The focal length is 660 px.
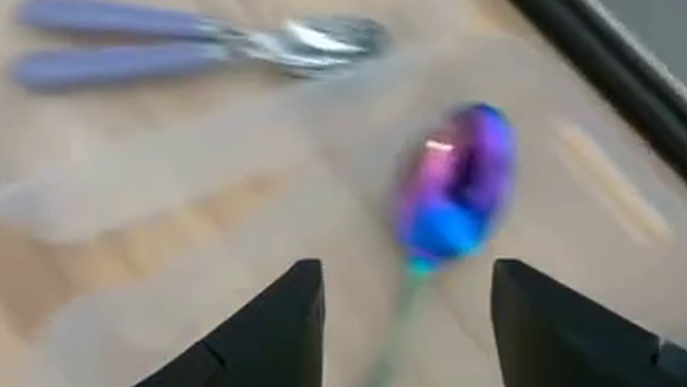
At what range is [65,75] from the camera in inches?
11.26

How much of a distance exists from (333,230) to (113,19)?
13.9 centimetres

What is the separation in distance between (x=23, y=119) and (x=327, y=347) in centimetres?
16.4

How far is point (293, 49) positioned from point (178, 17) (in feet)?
0.18

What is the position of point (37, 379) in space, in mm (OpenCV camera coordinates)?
(-116, 70, 250)

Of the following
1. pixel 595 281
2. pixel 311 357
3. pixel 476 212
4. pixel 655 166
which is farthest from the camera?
pixel 655 166

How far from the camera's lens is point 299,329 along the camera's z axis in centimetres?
7.9

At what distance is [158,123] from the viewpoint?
0.951 feet

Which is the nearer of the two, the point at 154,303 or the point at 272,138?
the point at 154,303

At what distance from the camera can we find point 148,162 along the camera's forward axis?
283mm

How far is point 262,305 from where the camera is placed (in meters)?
0.09

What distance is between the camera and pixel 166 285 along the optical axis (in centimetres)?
26.6

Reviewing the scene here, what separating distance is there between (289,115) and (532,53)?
4.95 inches

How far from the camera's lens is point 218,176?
0.28 meters

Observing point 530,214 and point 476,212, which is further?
point 530,214

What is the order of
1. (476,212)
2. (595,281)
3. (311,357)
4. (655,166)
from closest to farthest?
(311,357) < (476,212) < (595,281) < (655,166)

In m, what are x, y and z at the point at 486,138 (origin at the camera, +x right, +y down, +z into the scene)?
(0.056, -0.022, 0.253)

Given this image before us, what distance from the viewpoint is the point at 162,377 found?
6.6 centimetres

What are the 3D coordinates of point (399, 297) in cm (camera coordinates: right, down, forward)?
(2.4, 4.3, 27.3)

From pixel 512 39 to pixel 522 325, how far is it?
10.08 inches

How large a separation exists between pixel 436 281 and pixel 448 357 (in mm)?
32

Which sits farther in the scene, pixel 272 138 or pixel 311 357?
pixel 272 138

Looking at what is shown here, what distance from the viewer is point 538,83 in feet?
1.03
